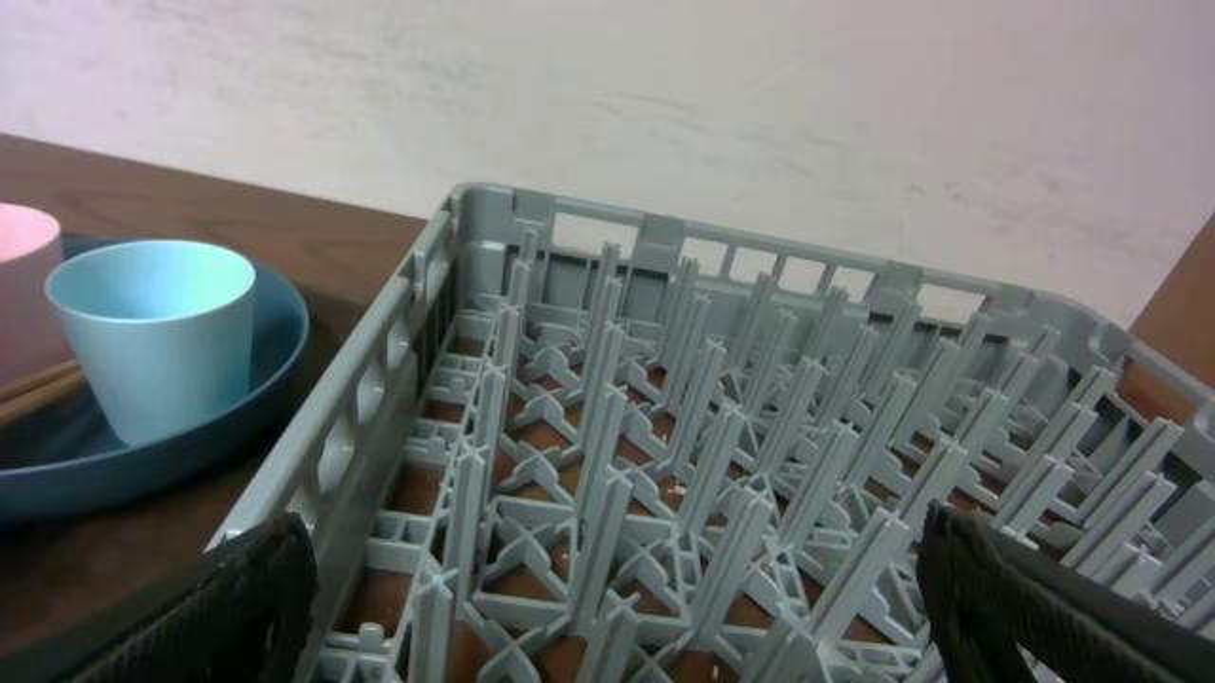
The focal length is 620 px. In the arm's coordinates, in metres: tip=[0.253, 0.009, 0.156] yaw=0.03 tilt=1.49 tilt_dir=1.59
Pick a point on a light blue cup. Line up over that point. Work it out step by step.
Light blue cup: pixel (149, 296)
Where the gripper would land: below the image
Error right in the image ~ -0.208 m
Error up in the image ~ 0.196 m
Image right, in the arm's axes = (cos(yaw), sin(yaw)) = (cos(0.03), sin(0.03)) = (1.000, 0.030)
Image up, in the arm's axes = (-sin(yaw), cos(yaw)) = (-0.030, 1.000)
Move = error right * image right + error up * image up = -0.208 * (1.000, 0.030) + 0.196 * (-0.030, 1.000) = (-0.214, 0.190) m
Goal = tip + move = (0.253, 0.009) + (-0.214, 0.190) = (0.039, 0.199) m
Distance to move = sqrt((-0.214)**2 + 0.190**2) = 0.286 m
Lined up before the move (within 0.02 m)? 0.286 >= 0.02, so no
